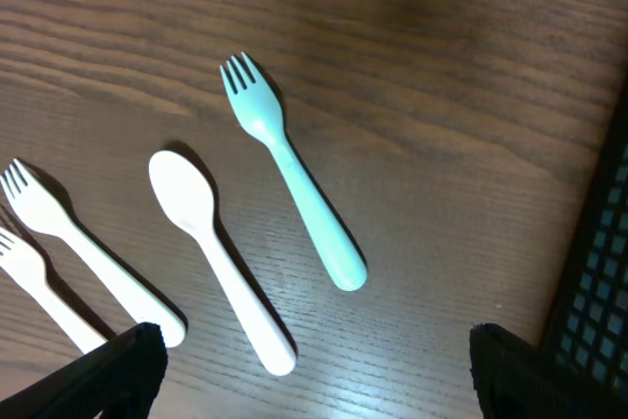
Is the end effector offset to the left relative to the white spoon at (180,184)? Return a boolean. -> False
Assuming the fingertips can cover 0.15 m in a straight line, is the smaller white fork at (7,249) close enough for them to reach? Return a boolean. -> False
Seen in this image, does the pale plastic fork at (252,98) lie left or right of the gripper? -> Left
